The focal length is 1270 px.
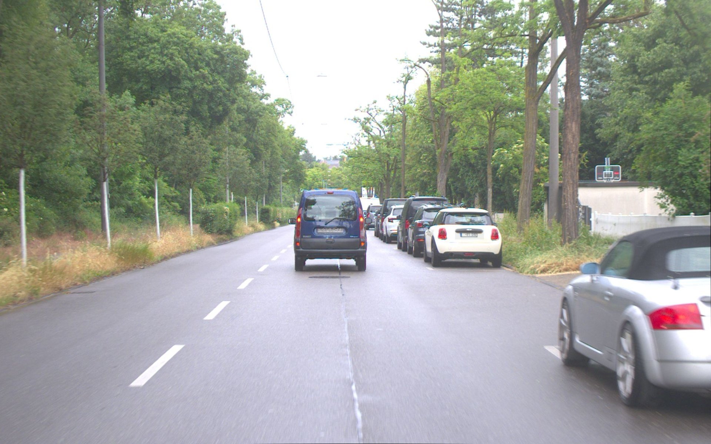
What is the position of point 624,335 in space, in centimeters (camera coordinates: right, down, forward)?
(213, 92, 997)

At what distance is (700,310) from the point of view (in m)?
8.88

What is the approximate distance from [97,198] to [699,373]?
198 feet

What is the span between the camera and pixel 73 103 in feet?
76.6

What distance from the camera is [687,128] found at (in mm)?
32691

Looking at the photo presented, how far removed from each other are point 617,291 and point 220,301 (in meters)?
10.2

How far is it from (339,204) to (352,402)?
17.8 meters

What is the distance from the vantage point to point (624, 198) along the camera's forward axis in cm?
4591

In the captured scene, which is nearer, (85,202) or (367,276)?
(367,276)

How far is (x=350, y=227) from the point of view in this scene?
27.2 metres

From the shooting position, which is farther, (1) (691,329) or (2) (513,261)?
(2) (513,261)

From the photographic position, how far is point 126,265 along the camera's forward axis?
97.4 feet

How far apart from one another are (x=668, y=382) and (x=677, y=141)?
969 inches

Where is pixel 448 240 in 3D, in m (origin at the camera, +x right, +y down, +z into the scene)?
(2.31, 0.56, 30.63)

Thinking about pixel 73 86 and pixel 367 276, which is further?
pixel 367 276

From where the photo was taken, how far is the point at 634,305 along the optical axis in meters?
9.58

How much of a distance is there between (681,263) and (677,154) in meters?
24.1

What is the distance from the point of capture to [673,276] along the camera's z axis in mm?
9621

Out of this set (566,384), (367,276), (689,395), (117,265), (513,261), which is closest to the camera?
(689,395)

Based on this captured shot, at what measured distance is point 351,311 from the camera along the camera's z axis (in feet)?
59.2

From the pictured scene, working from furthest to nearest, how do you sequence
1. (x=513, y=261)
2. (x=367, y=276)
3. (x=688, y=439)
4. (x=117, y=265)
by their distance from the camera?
(x=513, y=261), (x=117, y=265), (x=367, y=276), (x=688, y=439)

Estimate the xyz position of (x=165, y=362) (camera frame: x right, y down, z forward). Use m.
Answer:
(-1.77, 1.36, 12.01)

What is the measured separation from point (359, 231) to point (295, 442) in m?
19.4
